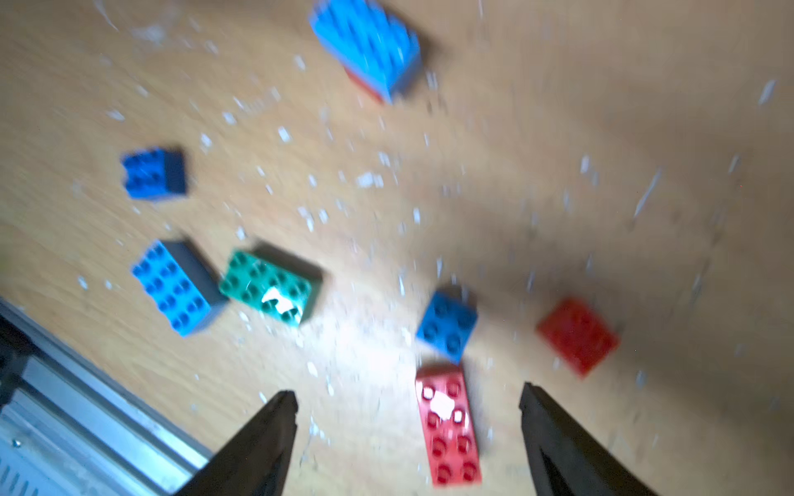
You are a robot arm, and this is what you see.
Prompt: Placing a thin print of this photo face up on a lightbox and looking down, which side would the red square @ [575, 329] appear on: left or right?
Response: right

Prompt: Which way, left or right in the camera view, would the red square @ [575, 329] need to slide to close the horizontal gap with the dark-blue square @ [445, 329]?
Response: left

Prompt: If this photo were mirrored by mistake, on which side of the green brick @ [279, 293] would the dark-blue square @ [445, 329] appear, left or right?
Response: left

